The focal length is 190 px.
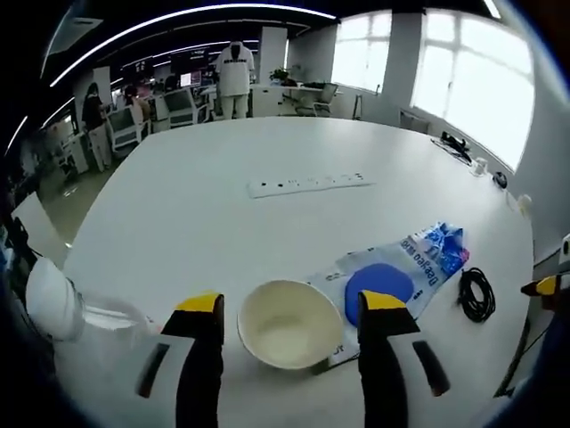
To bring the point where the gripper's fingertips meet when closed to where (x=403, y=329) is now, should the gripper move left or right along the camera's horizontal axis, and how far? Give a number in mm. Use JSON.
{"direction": "right", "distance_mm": 50}

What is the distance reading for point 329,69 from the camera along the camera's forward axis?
141.86 inches

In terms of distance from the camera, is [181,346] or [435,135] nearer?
[181,346]

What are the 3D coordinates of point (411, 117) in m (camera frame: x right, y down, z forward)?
(1.417, -1.114, 1.669)

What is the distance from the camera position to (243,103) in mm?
2275

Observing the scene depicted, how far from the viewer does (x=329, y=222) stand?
30.5 cm

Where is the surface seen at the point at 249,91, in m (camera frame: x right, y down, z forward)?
(-0.621, -1.835, 2.391)

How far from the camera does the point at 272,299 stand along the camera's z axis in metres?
0.129

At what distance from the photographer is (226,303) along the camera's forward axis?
191mm

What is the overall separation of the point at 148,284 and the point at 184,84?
323.1cm

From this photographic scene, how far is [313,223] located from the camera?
30.1 cm

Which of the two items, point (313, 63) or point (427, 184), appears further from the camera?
point (313, 63)

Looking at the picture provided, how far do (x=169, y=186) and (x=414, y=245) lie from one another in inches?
19.16

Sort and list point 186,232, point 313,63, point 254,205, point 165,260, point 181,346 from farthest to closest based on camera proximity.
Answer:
point 313,63
point 254,205
point 186,232
point 165,260
point 181,346

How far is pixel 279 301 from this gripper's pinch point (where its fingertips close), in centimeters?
1.9

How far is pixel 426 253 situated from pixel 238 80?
256.8 cm

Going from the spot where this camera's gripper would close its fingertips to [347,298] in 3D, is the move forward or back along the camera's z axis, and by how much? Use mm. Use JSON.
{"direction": "forward", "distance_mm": 68}

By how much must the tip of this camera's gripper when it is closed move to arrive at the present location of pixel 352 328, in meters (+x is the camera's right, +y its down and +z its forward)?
(0.069, 0.075, 0.043)

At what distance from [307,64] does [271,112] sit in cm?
336.4

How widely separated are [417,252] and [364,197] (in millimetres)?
166

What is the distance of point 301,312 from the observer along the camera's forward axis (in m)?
0.129

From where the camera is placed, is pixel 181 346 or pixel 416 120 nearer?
pixel 181 346

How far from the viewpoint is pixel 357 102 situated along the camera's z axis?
273.9cm

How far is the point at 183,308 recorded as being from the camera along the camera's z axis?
0.079 meters

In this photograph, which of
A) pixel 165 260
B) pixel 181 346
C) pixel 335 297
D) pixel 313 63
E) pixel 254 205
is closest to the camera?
pixel 181 346

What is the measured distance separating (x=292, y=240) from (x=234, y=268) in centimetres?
9.3

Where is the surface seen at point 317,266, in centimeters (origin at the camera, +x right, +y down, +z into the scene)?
(3.6, 7.2, 24.1)
